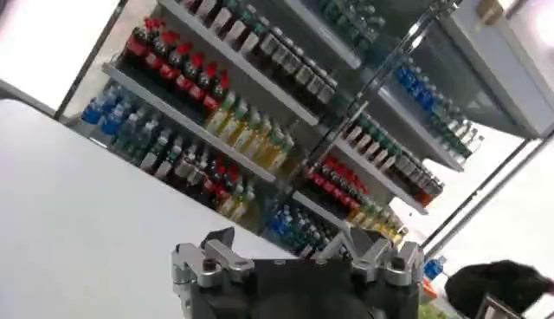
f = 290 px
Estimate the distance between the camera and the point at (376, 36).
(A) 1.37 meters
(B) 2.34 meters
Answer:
A
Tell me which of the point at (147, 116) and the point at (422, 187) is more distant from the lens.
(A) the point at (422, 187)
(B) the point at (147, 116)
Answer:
A
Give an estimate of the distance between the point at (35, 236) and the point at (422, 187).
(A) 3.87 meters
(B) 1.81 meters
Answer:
B
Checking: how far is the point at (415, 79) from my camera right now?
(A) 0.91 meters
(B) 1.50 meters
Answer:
B
